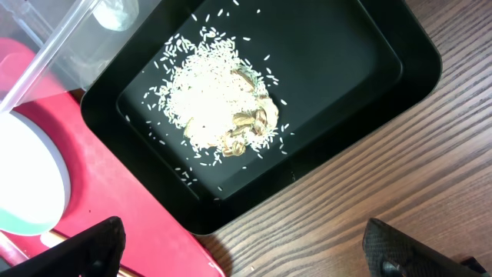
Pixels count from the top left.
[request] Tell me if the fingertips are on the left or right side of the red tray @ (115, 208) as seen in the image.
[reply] right
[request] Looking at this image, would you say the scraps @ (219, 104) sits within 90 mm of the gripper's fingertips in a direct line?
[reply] no
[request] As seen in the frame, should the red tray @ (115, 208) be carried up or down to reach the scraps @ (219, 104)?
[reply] up
